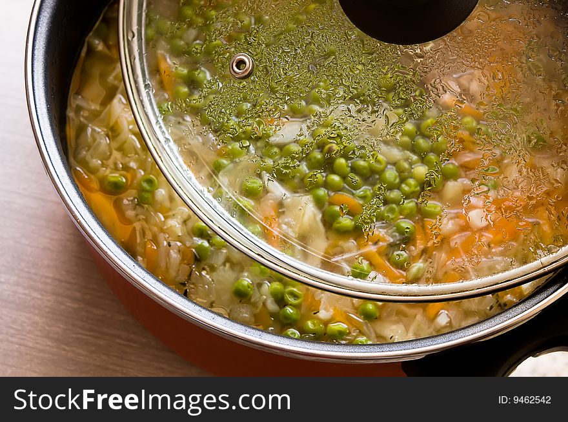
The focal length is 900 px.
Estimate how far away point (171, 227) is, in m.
0.43
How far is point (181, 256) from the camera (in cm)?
42.7
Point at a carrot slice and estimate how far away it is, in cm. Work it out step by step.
Position in the image: (270, 221)
Edge pixels: (267, 197), (274, 247)
Size in the image = sqrt((274 - 267)**2 + (247 - 197)**2) = 50 px
Actual size ~ 2.1 cm
Depth = focal length * actual size / size in the image = 900 * 2.1 / 50 = 37.8 cm
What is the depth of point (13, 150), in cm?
48.6
